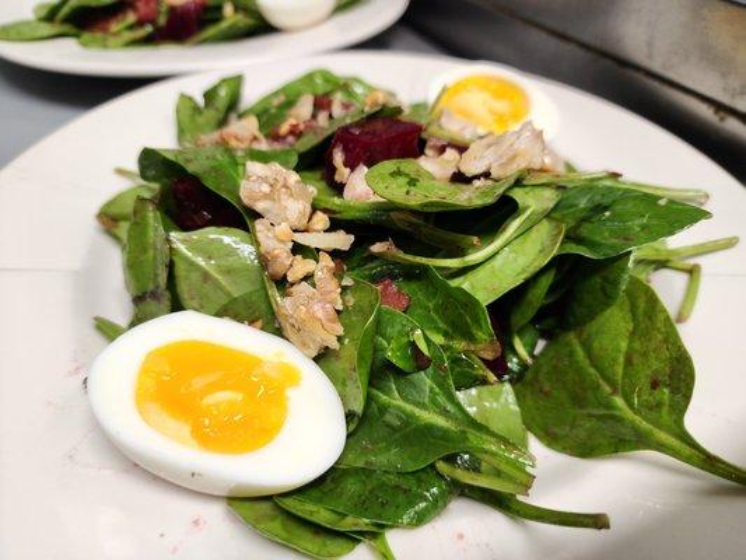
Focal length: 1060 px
Q: distance from camera to the dark green leaf at [378, 494]? Use a full sentence.
A: In this image, the depth of the dark green leaf at [378, 494] is roughly 23.1 cm.
Q: distance from camera to the red beet slice at [374, 143]? Use a full sentence.
A: In this image, the depth of the red beet slice at [374, 143] is roughly 27.7 cm.
Q: distance from camera to the egg half with yellow yolk at [217, 406]? Use a full sentence.
A: In this image, the depth of the egg half with yellow yolk at [217, 406] is roughly 23.1 cm.
Q: distance from camera to the spinach leaf at [426, 427]? Use a full sentence.
A: In this image, the depth of the spinach leaf at [426, 427] is roughly 23.8 cm.
Q: distance from camera to the point at [745, 212]? Use a full sentence.
A: In this image, the depth of the point at [745, 212] is roughly 29.2 cm.
